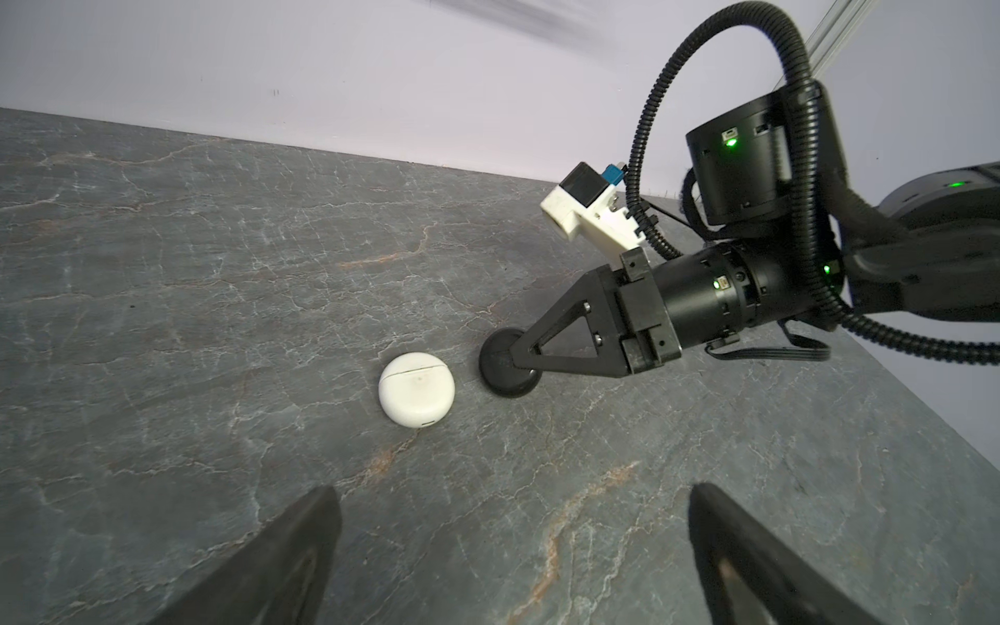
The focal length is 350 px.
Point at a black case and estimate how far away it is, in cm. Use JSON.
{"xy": [505, 373], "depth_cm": 26.1}
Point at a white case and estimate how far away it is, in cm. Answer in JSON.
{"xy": [417, 389], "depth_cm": 22.8}
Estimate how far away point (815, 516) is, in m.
0.286
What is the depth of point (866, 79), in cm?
55.4
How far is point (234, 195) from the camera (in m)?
0.322
